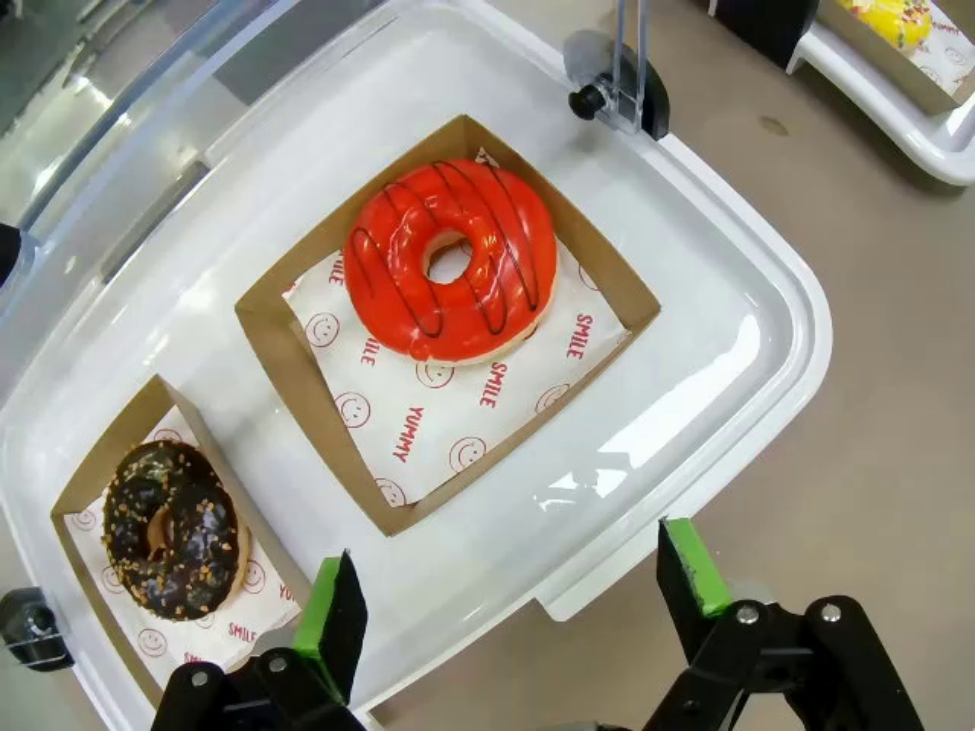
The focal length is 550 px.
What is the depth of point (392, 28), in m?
0.28
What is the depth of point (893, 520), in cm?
20.9
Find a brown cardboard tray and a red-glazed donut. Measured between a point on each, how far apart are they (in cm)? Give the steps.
Brown cardboard tray: at (276, 334), depth ≈ 25.1 cm
Red-glazed donut: at (462, 320), depth ≈ 21.7 cm
Gap in the image plane ≈ 9.1 cm
Depth gap = 25.1 - 21.7 = 3.4 cm
Total distance = √(gap in the image plane² + depth gap²) = √(9.1² + 3.4²) = 9.7 cm
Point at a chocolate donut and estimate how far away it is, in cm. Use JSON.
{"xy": [177, 544], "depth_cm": 22.8}
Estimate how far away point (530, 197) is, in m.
0.22
